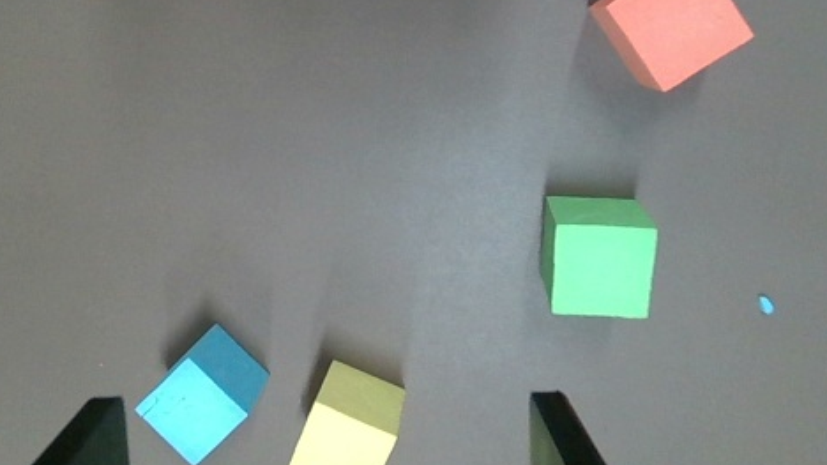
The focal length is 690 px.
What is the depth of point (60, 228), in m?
0.525
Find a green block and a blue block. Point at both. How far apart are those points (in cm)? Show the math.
Green block: pixel (601, 239), depth ≈ 41.8 cm
Blue block: pixel (212, 388), depth ≈ 47.1 cm
Difference across the image ≈ 27.3 cm
Depth difference = 47.1 − 41.8 = 5.3 cm
Distance = √(difference across the image² + depth difference²) = √(27.3² + 5.3²) = 27.8 cm
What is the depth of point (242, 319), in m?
0.520
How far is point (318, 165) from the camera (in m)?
0.493
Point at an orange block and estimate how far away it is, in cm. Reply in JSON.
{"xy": [672, 22], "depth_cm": 39.2}
